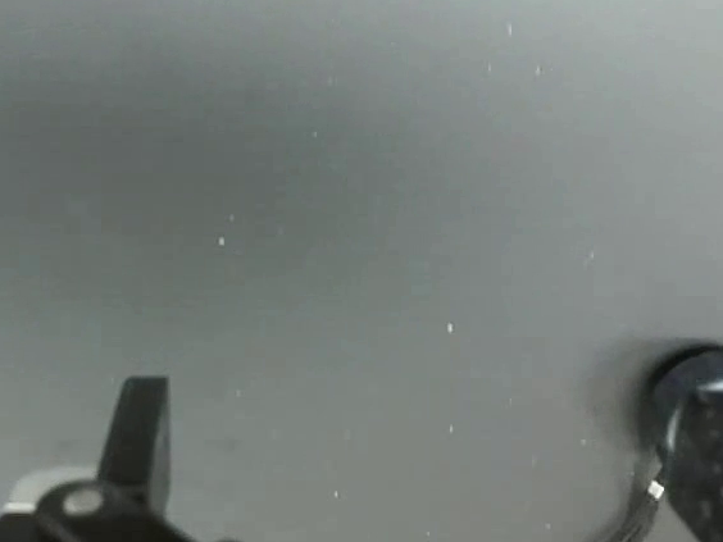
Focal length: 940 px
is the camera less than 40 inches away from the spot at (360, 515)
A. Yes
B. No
A.
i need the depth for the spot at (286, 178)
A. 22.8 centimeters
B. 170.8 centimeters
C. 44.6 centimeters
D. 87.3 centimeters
C.
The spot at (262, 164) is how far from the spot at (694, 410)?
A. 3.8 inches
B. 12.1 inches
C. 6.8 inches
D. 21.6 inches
B.
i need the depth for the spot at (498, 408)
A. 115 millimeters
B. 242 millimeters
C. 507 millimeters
C.
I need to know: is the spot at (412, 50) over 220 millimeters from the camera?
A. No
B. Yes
B.
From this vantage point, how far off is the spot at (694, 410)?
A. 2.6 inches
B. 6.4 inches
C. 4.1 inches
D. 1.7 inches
B.
